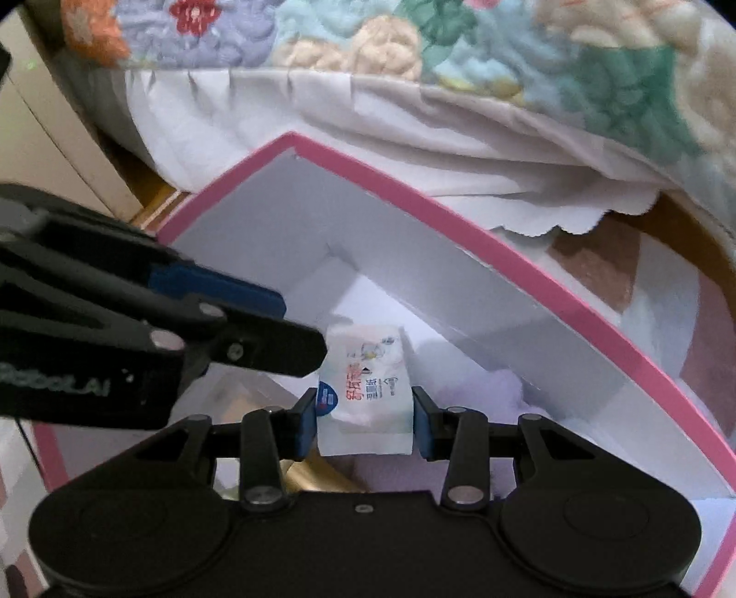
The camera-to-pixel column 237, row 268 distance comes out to 0.184 m.
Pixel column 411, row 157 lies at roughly 0.204 m from the camera.
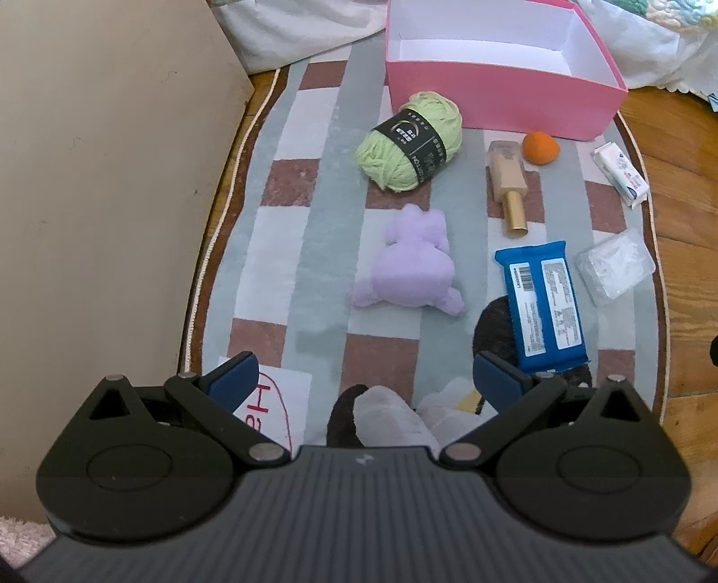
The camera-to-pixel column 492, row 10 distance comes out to 0.342 m.
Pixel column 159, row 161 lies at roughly 0.287 m from the camera.
